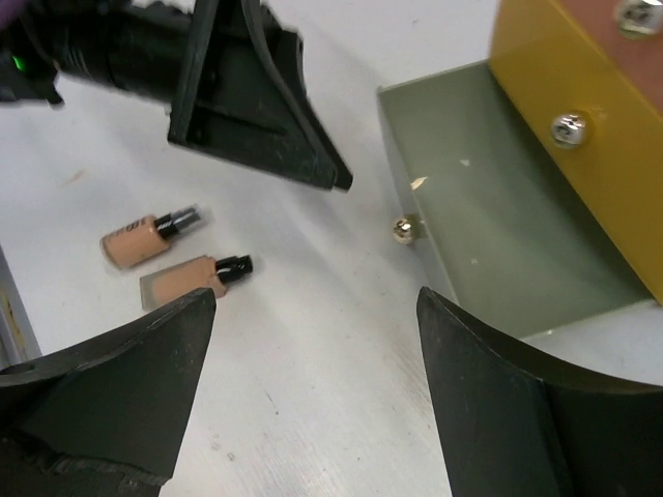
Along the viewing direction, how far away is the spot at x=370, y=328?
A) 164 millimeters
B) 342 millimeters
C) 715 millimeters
B
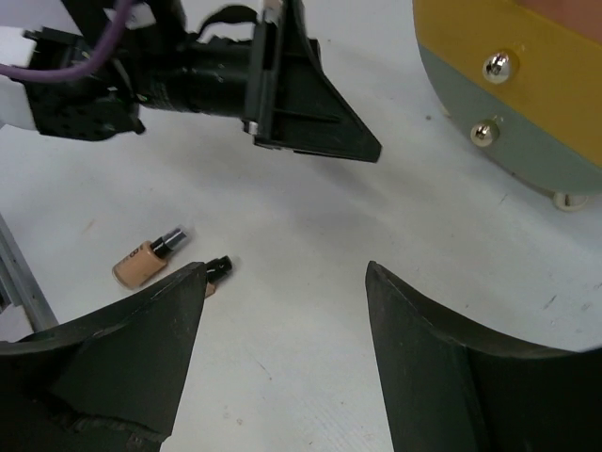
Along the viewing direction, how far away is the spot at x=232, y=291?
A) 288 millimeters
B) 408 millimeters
B
